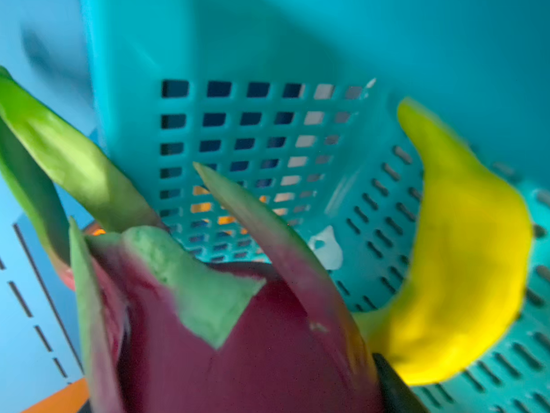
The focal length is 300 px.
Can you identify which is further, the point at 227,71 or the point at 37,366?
the point at 37,366

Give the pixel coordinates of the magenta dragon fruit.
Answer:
(235, 356)

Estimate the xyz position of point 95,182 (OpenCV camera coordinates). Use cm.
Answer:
(-5.3, -0.7, 8.5)

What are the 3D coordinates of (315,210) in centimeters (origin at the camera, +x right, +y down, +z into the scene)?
(2.0, 0.2, 16.1)

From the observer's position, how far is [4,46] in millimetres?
93

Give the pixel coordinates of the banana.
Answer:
(461, 271)

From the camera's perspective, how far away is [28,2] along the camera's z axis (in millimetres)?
90

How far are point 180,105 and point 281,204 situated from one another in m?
0.073

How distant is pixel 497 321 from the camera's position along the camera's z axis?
10.0cm

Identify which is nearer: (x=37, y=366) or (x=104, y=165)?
(x=104, y=165)

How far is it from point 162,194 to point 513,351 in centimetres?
13.9

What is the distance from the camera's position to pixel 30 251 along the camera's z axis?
0.474 ft

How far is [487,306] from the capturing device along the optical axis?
0.097 meters

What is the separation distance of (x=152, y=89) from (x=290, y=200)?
8.5cm

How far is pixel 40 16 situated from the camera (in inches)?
3.71

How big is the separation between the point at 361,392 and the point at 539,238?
0.249ft

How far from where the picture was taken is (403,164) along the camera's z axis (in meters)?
0.124

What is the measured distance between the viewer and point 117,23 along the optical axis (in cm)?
6.2

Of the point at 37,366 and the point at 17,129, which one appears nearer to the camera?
the point at 17,129
